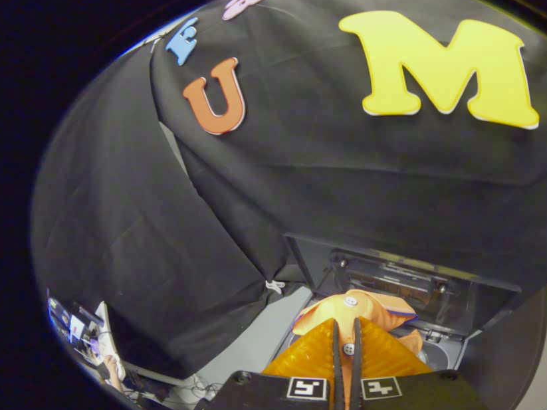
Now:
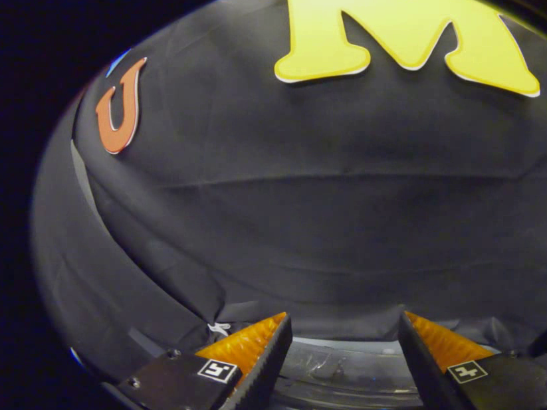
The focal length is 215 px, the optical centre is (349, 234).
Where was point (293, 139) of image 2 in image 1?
[371, 147]
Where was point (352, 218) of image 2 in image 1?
[403, 199]
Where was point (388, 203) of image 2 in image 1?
[426, 192]
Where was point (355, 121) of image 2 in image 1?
[410, 141]
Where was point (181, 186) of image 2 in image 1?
[280, 165]
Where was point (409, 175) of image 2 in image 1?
[440, 176]
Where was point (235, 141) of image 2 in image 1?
[332, 143]
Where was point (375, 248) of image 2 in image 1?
[416, 221]
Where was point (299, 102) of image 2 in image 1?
[377, 126]
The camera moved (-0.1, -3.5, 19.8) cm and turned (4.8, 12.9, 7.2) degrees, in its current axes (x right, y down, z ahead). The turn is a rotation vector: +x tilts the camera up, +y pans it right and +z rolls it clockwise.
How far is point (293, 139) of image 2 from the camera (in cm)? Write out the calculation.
In image 1: (371, 147)
Lens distortion: too large to triangulate
Estimated depth ≈ 26.1 cm
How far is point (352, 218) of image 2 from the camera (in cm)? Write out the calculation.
In image 1: (403, 199)
Lens distortion: too large to triangulate
Estimated depth ≈ 35.7 cm
